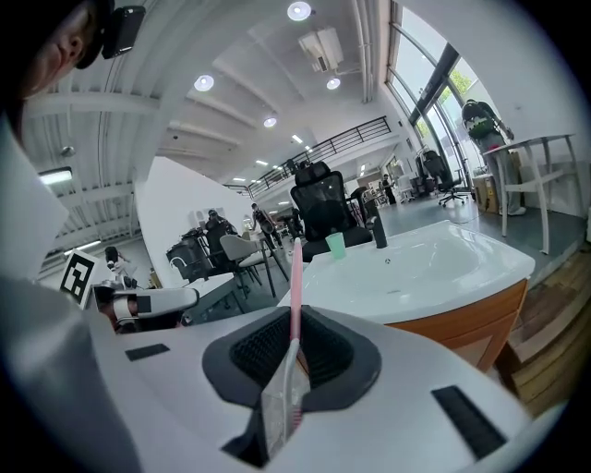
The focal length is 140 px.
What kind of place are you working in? I'm in a large, bright indoor workspace with white walls, office chairs and tall windows.
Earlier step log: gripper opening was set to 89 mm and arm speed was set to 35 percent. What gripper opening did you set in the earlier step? 89 mm
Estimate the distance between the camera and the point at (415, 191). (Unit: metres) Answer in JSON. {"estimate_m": 3.73}
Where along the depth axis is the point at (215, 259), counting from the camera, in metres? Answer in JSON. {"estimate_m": 1.73}
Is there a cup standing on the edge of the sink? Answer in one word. Yes
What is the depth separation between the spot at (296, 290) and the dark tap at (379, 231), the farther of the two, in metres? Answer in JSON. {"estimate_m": 0.34}
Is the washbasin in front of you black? No, the washbasin is white.
